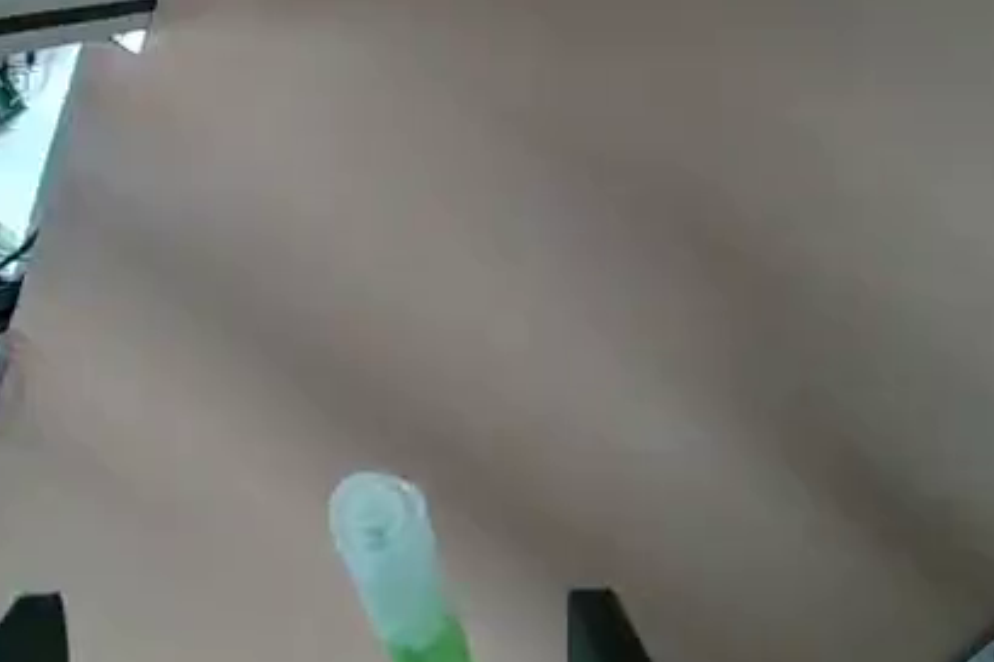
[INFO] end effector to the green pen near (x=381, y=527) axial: 4.6 cm.
